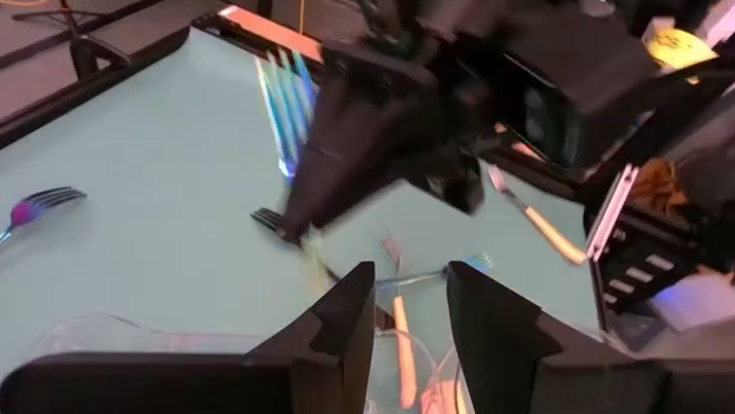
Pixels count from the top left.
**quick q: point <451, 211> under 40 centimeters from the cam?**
No

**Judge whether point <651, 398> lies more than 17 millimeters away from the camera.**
Yes

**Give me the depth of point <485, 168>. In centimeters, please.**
64 centimeters

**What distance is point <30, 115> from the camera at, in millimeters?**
434 millimeters

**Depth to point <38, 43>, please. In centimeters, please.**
182 centimeters

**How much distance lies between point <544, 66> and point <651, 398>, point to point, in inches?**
5 inches

